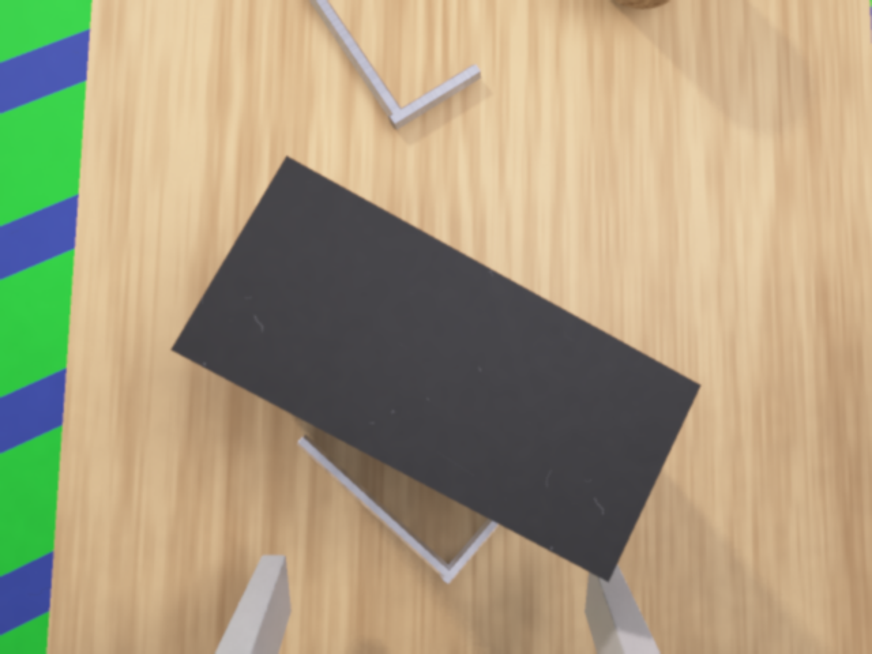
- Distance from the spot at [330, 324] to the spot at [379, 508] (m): 0.08
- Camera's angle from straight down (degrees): 8
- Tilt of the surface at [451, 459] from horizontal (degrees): 0
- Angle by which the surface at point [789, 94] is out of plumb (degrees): 90
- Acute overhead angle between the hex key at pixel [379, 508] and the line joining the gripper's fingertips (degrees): 42
